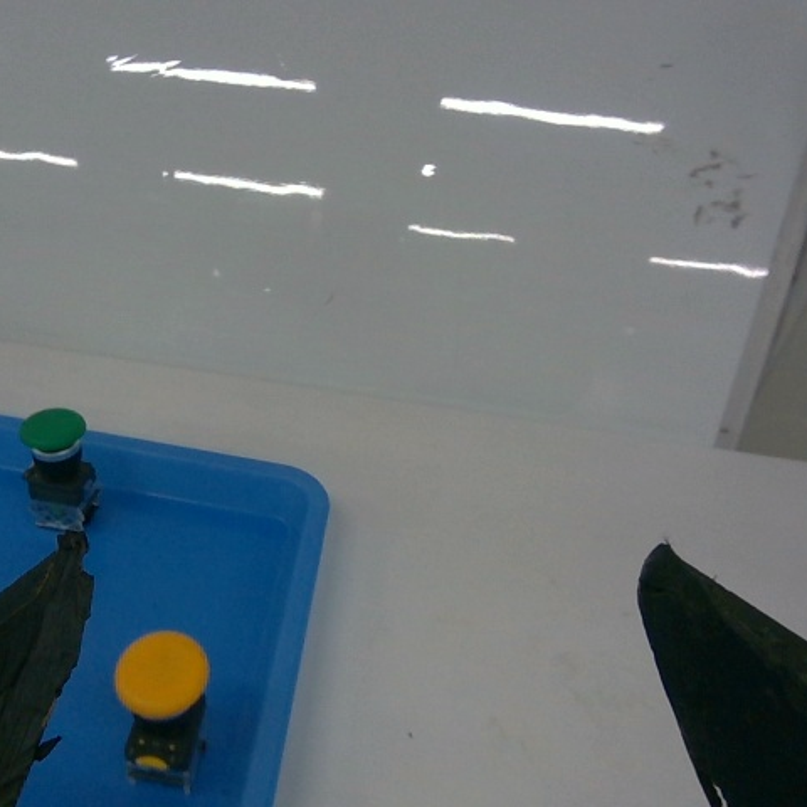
proximity winner the green button vs the yellow cap near [163, 671]: The yellow cap.
width across the yellow cap near [163, 671]: 0.04 m.
grip width for the green button: 0.04 m.
